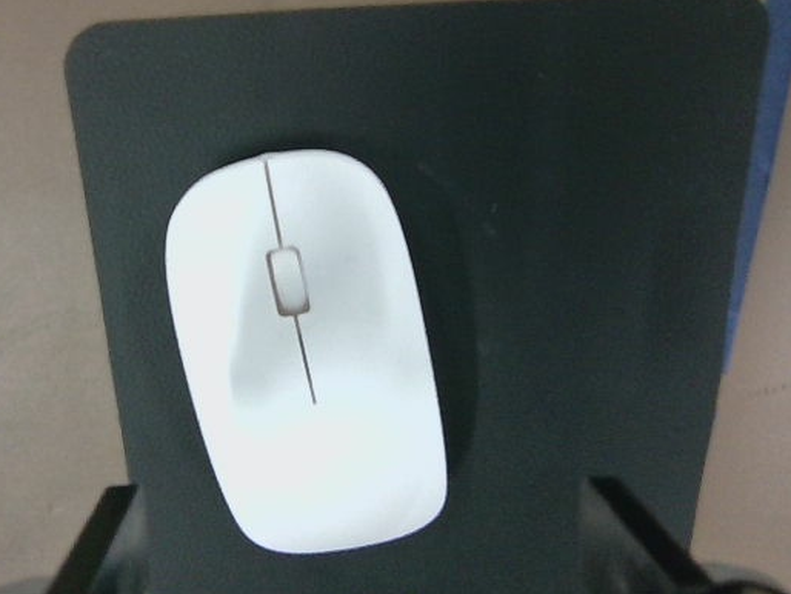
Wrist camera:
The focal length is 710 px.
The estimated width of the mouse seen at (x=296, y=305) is 6 cm.
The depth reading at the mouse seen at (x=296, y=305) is 16 cm.
